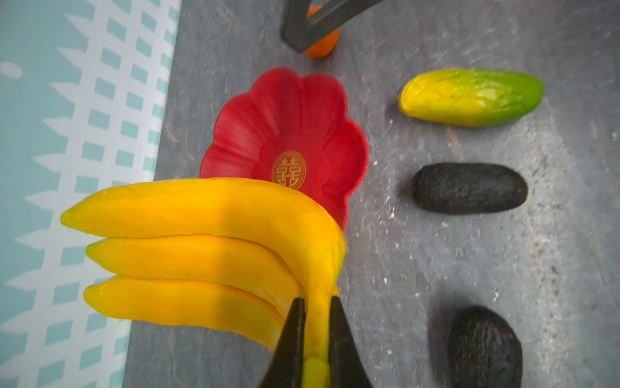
The photo places the spot at pixel (531,326) at a depth of 0.20 m.
The spot at pixel (164,224) has a depth from the camera of 0.14 m.
In the real scene, the spot at pixel (137,370) and the spot at pixel (531,326) are separated by 0.61 m, point to point.
The spot at pixel (401,101) is at a depth of 0.24 m.
From where the picture was taken, the spot at pixel (486,275) is about 0.22 m away.
Looking through the camera, the spot at pixel (447,60) is about 0.26 m away.
